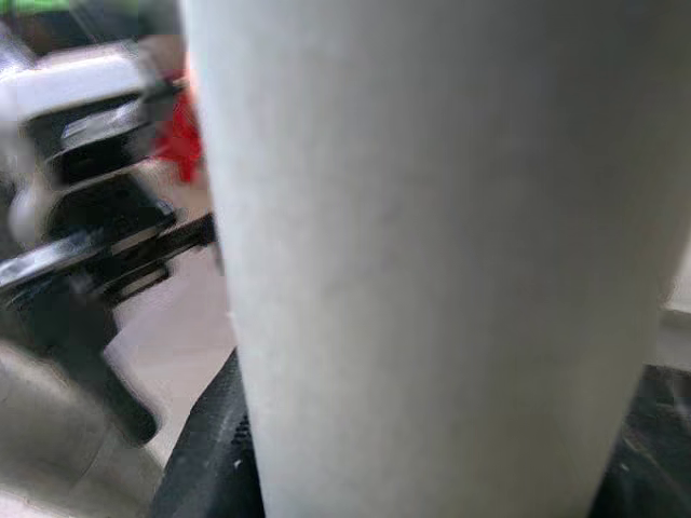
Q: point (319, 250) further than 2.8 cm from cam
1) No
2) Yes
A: 2
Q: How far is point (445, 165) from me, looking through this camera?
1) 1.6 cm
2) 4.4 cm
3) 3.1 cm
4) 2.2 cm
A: 2
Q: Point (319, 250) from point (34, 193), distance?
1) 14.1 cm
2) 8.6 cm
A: 1
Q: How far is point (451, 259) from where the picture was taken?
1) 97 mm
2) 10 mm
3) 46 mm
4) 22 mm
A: 3
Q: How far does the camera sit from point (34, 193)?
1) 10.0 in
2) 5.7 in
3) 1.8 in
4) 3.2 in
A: 2
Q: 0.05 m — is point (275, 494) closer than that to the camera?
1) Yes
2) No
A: 2
